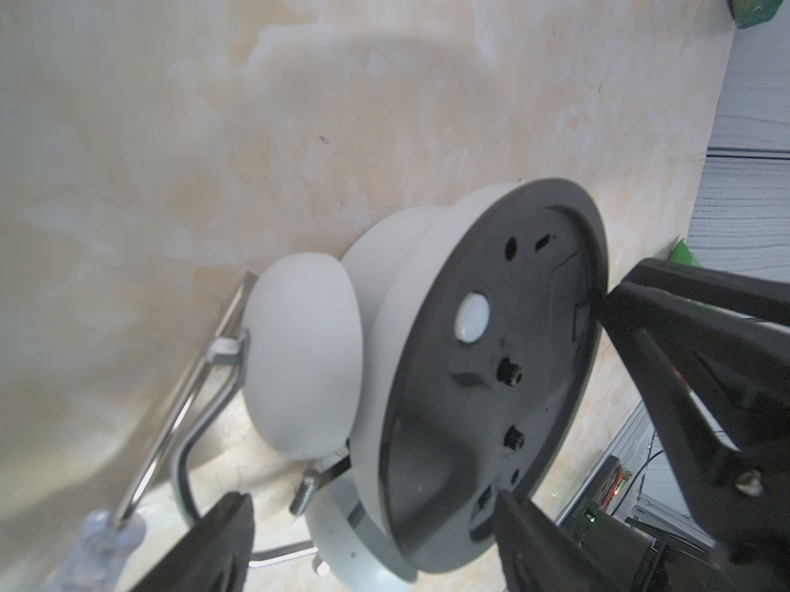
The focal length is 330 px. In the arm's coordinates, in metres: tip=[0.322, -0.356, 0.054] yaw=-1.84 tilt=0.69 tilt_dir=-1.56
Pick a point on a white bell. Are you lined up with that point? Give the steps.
White bell: at (305, 353)
Spot straight below the gripper: (362, 498)
Gap right in the picture ≈ -0.016 m
Gap up in the picture ≈ 0.047 m
Picture right, in the arm's axes = (cos(yaw), sin(yaw)) = (cos(-1.84), sin(-1.84)) = (-0.266, -0.964)
Picture up, in the arm's axes = (-sin(yaw), cos(yaw)) = (0.964, -0.266)
Move = gap right * picture right + gap up * picture up = -0.016 * (-0.266, -0.964) + 0.047 * (0.964, -0.266) = (0.050, 0.003) m
Goal = tip + move = (0.322, -0.356) + (0.050, 0.003) = (0.372, -0.353) m
Distance to move = sqrt(0.050^2 + 0.003^2) = 0.050 m
Lined up (within 0.02 m)? 0.050 >= 0.02, so no
